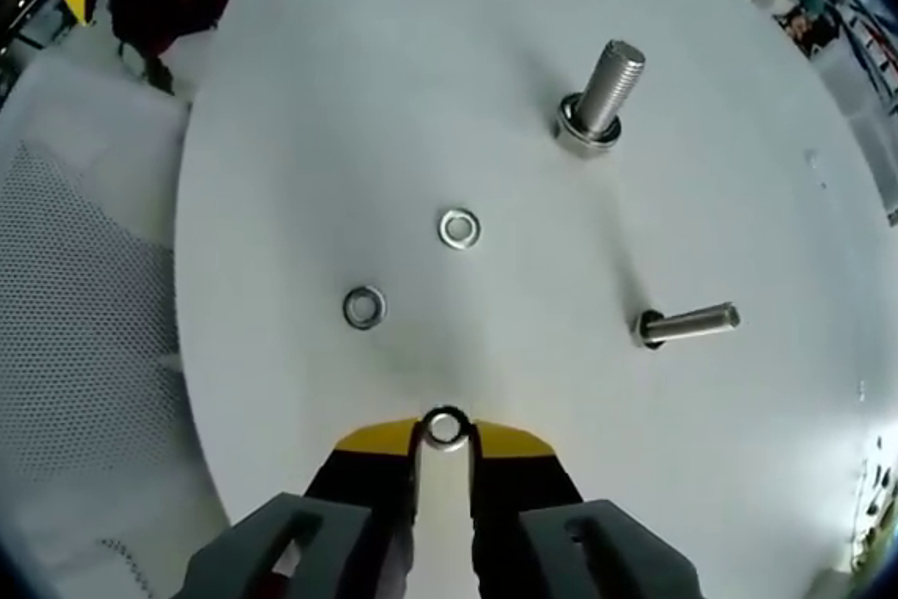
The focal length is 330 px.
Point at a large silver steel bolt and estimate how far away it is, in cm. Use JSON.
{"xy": [588, 126], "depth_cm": 13.6}
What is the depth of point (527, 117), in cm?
16.0
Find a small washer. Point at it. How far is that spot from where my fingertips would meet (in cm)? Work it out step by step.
Where the fingertips would meet: pixel (441, 431), depth ≈ 12.5 cm
Small washer: pixel (460, 225), depth ≈ 14.6 cm
Forward = object depth - fingertip depth = 14.6 - 12.5 = 2.1 cm
Right of the fingertips ≈ 0.9 cm
Down from the fingertips ≈ -8.5 cm
Distance = √(forward² + right² + down²) = √(2.1² + 0.9² + (-8.5)²) = 8.8 cm
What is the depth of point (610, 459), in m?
0.118
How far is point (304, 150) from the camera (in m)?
0.161
